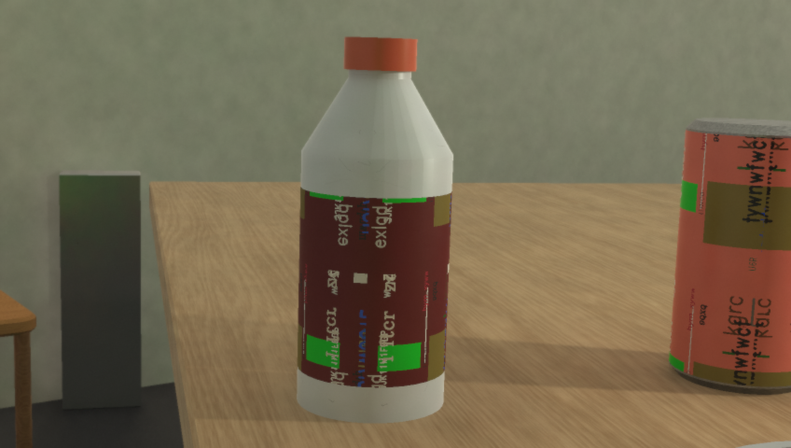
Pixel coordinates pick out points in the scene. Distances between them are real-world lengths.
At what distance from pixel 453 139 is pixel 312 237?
3106 mm

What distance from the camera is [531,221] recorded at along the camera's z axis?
3.300 ft

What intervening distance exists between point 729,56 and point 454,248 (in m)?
3.671

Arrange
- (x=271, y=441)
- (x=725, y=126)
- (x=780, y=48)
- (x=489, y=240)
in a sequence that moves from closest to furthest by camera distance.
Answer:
1. (x=271, y=441)
2. (x=725, y=126)
3. (x=489, y=240)
4. (x=780, y=48)

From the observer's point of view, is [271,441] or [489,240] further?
[489,240]

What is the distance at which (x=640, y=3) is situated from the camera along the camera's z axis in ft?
12.852

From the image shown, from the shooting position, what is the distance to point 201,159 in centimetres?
303.6

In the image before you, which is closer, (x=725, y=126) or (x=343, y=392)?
(x=343, y=392)

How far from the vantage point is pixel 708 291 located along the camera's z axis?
1.626 feet

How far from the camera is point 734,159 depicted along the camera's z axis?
0.482 m

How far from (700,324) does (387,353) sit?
6.17 inches

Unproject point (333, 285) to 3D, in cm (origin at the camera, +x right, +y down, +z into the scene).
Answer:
(-2.5, 2.4, 43.6)

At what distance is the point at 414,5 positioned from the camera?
11.042 feet

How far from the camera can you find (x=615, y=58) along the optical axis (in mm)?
3886

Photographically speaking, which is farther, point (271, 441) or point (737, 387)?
point (737, 387)

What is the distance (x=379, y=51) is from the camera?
0.434m

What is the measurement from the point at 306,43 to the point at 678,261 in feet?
8.983

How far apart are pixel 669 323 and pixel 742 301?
0.142 meters

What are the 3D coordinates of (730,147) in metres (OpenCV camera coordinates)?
(0.148, -0.034, 0.482)

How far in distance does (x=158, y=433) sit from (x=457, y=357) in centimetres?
226.0

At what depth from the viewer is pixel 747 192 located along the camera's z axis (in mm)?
481

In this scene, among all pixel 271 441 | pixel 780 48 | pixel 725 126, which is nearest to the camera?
pixel 271 441

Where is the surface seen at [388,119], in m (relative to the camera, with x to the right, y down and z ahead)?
(-0.003, -0.042, 0.431)
